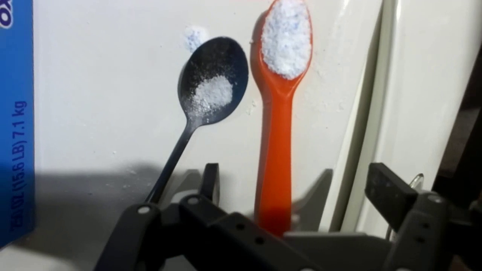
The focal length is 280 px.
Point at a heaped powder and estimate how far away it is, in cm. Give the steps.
Pixel: (287, 38)
Endpoints: (261, 40), (311, 40)
Apparent size = 311 - 261 = 50 px
Physical size ≈ 3.0 cm
Distance from the camera = focal length · physical size / apparent size = 280 · 3.0 / 50 = 16.8 cm
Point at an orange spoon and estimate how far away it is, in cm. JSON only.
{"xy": [282, 117], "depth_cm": 17.2}
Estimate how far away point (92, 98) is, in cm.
17.6
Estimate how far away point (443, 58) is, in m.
0.217
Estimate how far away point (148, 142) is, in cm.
18.3
